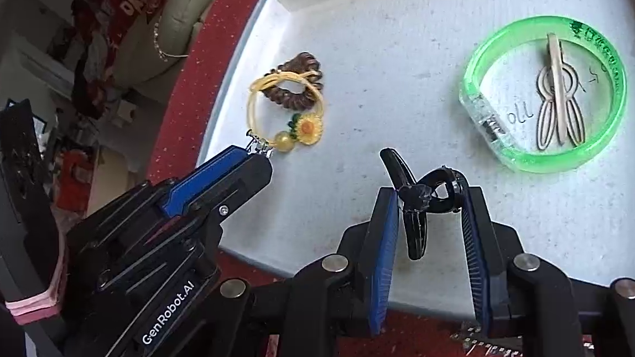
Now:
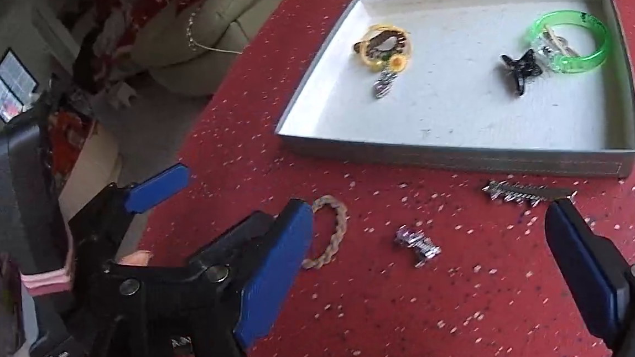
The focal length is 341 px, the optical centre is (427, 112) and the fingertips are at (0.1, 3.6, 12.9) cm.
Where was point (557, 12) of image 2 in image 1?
out of view
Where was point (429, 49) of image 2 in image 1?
[362, 61]
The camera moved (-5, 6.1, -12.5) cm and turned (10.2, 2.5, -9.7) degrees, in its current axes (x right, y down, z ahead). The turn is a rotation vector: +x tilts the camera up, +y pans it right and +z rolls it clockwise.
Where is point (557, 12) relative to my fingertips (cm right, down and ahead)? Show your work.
In image 1: out of view, so can't triangulate
Depth ≈ 30.0 cm
Right of the camera ≈ 12.4 cm
Down from the camera ≈ -9.6 cm
Offset = (right, down, depth) − fingertips = (12.4, -9.6, 30.0) − (0.1, 3.6, 12.9) = (12.3, -13.2, 17.1) cm
Between the fingers? no
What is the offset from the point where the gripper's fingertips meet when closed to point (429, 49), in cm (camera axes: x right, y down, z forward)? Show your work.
In image 1: (362, 61)
Lens distortion: small
Corrected for the turn = (362, 61) rotated by (-10.2, -2.5, 9.7) degrees = (352, 110)
Disparity in x = 352 − 429 = -77 px
Pixels from centre = 352 − 427 = -75 px
Depth = (focal length × move right − pixels from centre × move ahead) / disparity = (341 × (-5) − (-75) × (-12.5)) / (-77) = (-1705 − 937.5) / (-77) = -2642.5 / (-77) = 34.3 cm
Right of the camera = (x − centre x) × depth / focal length = (429 − 427) × 34.3 / 341 = 0.2 cm
Down from the camera = (y − centre y) × depth / focal length = (49 − 112) × 34.3 / 341 = -6.3 cm
Offset = (right, down, depth) − fingertips = (0.2, -6.3, 34.3) − (0.1, 3.6, 12.9) = (0.1, -9.9, 21.4) cm
Between the fingers? no
